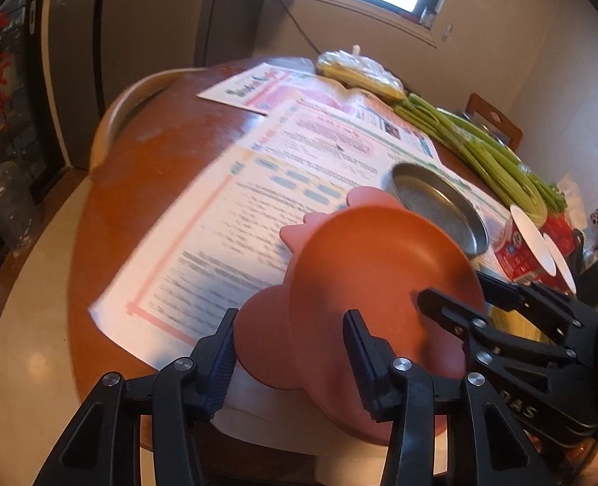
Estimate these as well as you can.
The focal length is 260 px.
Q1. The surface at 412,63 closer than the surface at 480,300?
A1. Nope

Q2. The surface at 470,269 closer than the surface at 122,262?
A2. Nope

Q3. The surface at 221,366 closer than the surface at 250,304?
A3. Yep

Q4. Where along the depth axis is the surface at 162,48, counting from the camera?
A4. Relative to the camera, the surface at 162,48 sits at a depth of 57.1 centimeters.

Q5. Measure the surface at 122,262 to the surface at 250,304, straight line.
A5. The estimated distance from the surface at 250,304 to the surface at 122,262 is 9.4 centimeters.

